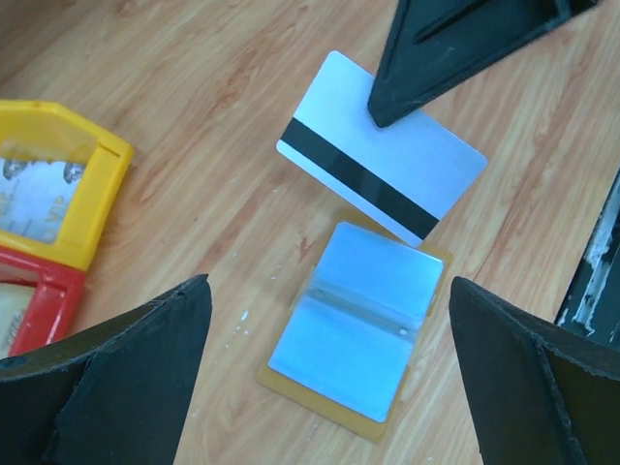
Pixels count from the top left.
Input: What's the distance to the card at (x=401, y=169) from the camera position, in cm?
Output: 19.2 centimetres
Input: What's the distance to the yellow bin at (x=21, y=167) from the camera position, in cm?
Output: 39.1 centimetres
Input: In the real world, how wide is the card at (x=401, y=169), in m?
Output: 0.044 metres
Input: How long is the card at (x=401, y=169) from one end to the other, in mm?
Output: 85 millimetres
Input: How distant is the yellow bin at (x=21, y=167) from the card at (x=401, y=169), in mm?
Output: 383 millimetres
